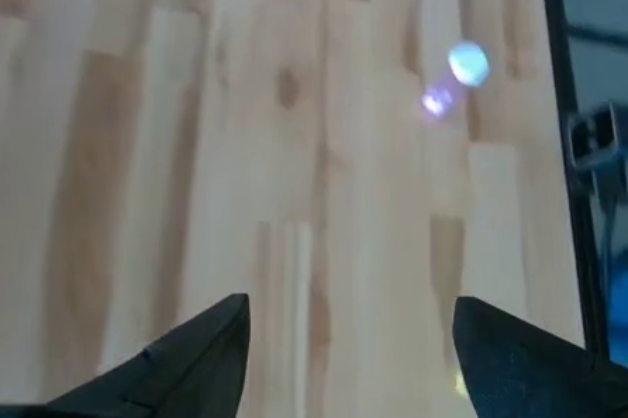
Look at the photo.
To fit around the white cap, the fingers should spread 2.8 cm.
